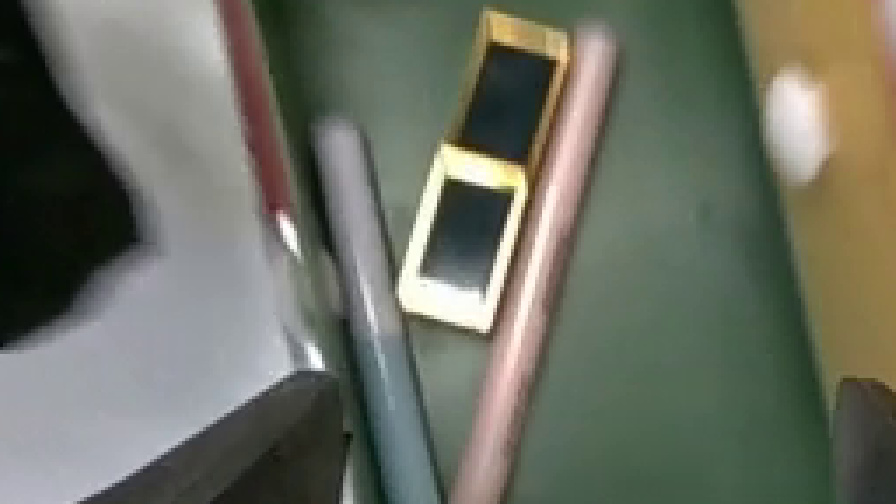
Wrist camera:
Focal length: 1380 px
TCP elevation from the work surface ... 8in
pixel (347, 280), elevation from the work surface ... 0in
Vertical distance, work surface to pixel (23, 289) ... 5in
